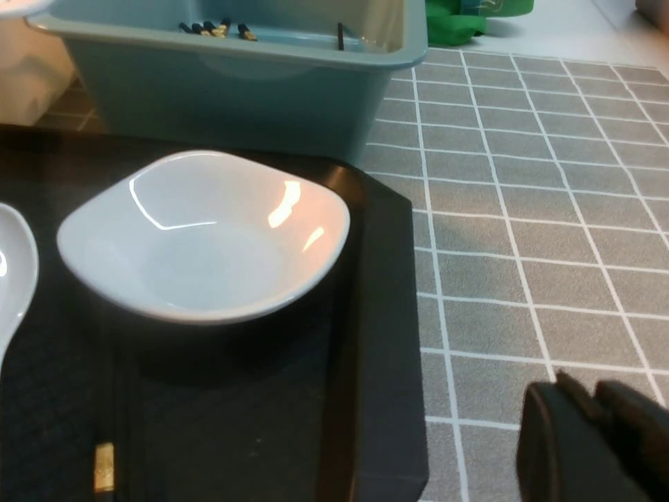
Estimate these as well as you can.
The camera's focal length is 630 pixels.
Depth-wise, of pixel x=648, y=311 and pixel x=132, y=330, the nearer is pixel x=132, y=330.
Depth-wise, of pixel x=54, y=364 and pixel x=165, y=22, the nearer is pixel x=54, y=364.
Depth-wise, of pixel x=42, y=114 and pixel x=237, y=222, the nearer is pixel x=237, y=222.
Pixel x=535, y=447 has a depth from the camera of 8.8 cm.
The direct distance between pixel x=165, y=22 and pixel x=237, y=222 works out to 29.1 cm.
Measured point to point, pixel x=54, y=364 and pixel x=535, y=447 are 25.1 cm apart.
